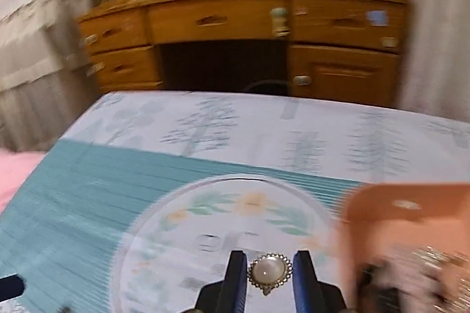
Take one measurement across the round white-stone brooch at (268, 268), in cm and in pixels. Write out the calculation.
Real size ≈ 1.7 cm
Edge pixels: (259, 255), (280, 286)
Size in the image = √((280 − 259)² + (286 − 255)²) = 37 px
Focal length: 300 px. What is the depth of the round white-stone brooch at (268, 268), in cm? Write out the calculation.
Distance from the camera = focal length × real size ÷ size in the image = 300 × 1.7 ÷ 37 = 13.8 cm
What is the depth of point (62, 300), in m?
0.208
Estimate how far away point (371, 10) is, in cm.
71.0
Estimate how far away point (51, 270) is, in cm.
23.0
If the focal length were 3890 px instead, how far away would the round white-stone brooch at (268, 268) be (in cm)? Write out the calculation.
Distance from the camera = focal length × real size ÷ size in the image = 3890 × 1.7 ÷ 37 = 178.7 cm
